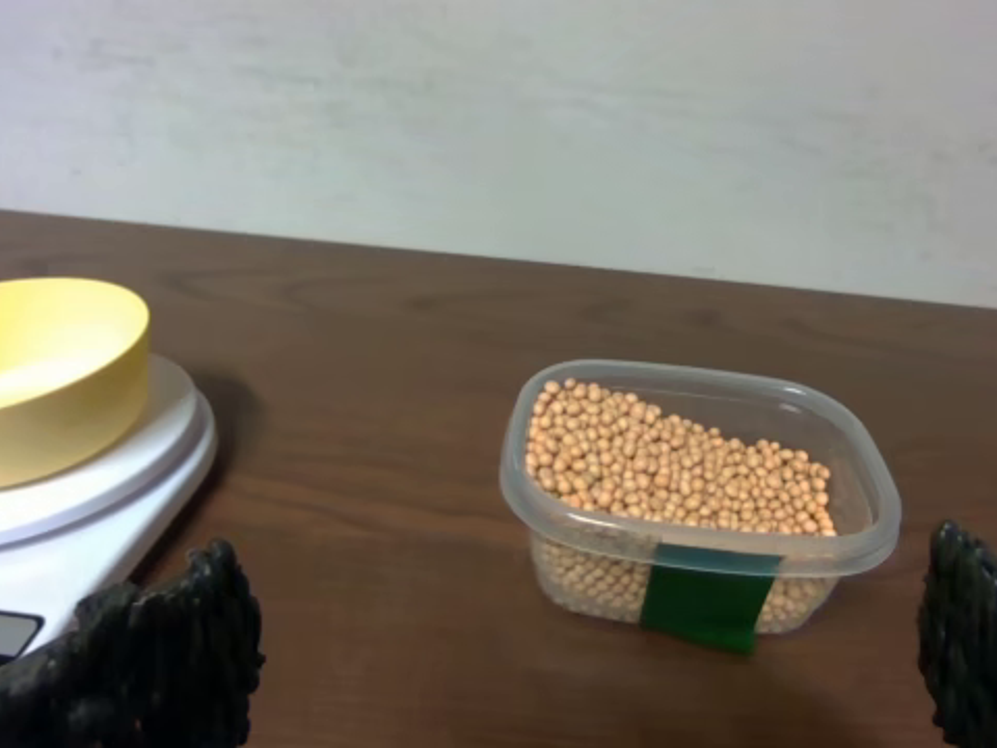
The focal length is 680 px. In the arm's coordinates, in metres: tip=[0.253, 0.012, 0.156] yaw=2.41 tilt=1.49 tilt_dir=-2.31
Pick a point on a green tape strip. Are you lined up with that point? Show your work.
Green tape strip: at (707, 599)
Spot straight below the gripper: below the picture
Gap right in the picture ≈ 0.063 m
Gap up in the picture ≈ 0.123 m
Picture right, in the arm's axes = (cos(yaw), sin(yaw)) = (cos(2.41), sin(2.41)) = (-0.744, 0.668)
Picture up, in the arm's axes = (-sin(yaw), cos(yaw)) = (-0.668, -0.744)
Move = gap right × picture right + gap up × picture up = 0.063 × (-0.744, 0.668) + 0.123 × (-0.668, -0.744) = (-0.129, -0.049) m
Target = tip + move = (0.253, 0.012) + (-0.129, -0.049) = (0.124, -0.037) m
Length of the move = √((-0.129)² + (-0.049)²) = 0.138 m
Lined up (within 0.02 m)? 0.138 ≥ 0.02, so no
